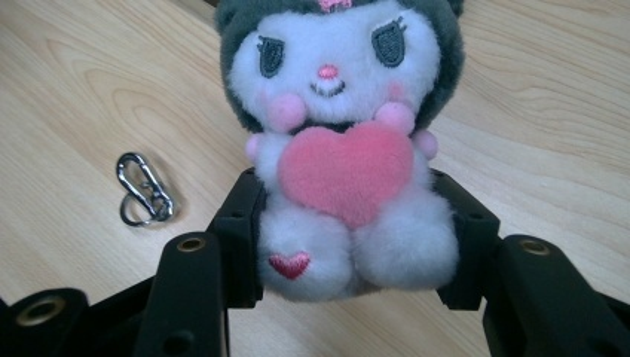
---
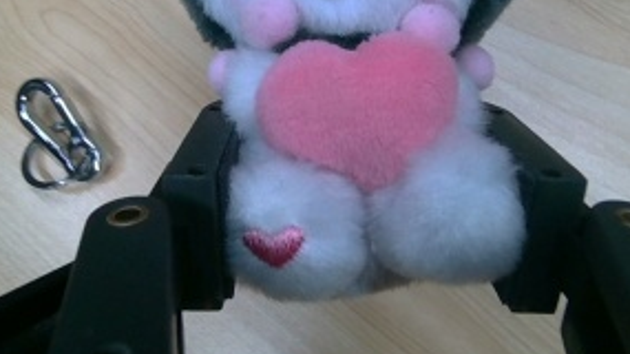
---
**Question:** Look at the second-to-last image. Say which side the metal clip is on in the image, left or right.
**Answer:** left

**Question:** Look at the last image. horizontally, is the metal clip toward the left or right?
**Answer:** left

